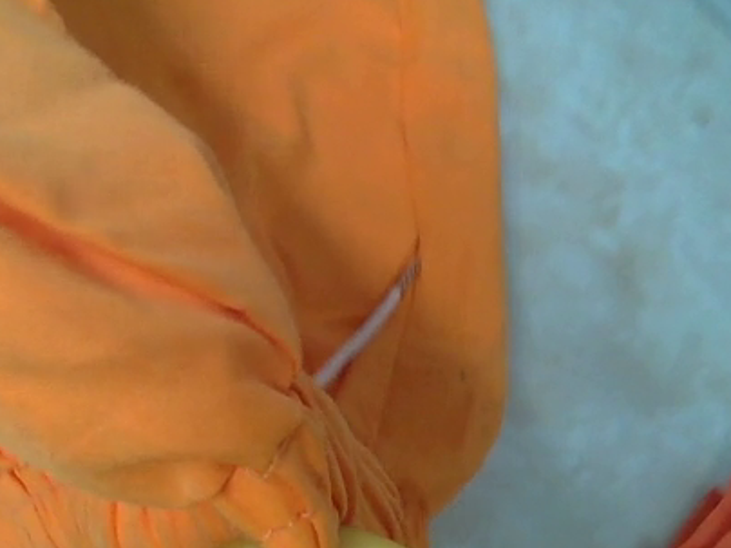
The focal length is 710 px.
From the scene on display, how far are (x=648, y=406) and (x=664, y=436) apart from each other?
16mm

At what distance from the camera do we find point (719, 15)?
1.675 feet

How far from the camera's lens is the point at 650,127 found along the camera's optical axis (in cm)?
43.7

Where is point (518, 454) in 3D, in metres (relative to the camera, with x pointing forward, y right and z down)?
(0.318, 0.067, 0.080)

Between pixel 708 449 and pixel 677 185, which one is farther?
pixel 677 185

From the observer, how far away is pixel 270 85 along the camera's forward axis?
0.325 m

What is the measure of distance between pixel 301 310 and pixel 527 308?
122 mm

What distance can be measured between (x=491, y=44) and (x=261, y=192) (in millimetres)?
162

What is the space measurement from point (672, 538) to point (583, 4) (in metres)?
0.316

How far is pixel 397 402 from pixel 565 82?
0.779ft

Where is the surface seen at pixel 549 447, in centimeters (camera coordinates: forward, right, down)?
(32.6, 8.2, 7.8)

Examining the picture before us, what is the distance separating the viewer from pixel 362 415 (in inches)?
10.87

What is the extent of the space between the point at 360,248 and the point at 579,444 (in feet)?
0.445

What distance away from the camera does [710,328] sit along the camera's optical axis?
390 mm

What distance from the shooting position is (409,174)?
333 millimetres

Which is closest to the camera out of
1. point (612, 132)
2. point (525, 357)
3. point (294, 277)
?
point (294, 277)

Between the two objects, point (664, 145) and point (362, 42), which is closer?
point (362, 42)

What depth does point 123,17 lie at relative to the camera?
318 millimetres

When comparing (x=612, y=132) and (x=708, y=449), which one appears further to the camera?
(x=612, y=132)

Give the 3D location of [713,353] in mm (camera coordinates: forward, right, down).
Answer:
(384, 180, 42)

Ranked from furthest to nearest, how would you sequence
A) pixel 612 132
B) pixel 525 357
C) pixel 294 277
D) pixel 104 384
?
pixel 612 132
pixel 525 357
pixel 294 277
pixel 104 384

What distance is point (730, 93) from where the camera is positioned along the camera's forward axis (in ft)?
1.569

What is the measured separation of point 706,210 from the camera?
42.6cm
